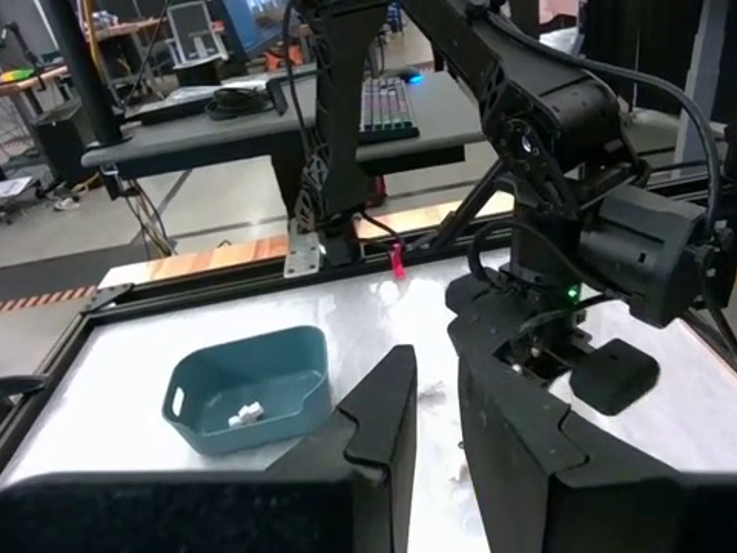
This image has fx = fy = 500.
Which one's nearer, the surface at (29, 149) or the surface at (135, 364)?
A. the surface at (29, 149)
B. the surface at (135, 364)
B
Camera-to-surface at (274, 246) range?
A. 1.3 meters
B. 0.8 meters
B
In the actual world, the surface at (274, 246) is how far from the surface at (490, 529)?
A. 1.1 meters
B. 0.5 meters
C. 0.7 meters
C
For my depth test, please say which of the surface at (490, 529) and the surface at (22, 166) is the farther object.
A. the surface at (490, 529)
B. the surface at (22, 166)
B
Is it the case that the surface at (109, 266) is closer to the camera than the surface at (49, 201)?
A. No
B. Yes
B
